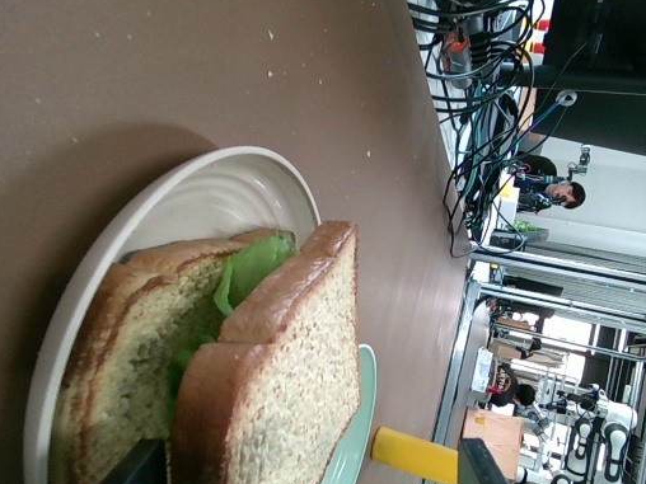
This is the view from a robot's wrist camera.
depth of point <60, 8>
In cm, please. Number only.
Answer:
15.5
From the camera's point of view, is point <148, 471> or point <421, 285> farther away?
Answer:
point <421, 285>
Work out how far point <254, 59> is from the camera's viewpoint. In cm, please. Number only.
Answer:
25.3
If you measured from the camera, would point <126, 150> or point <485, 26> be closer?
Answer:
point <126, 150>
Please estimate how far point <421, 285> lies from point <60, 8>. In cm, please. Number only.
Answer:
69.7
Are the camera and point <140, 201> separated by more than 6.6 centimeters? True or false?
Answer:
True.
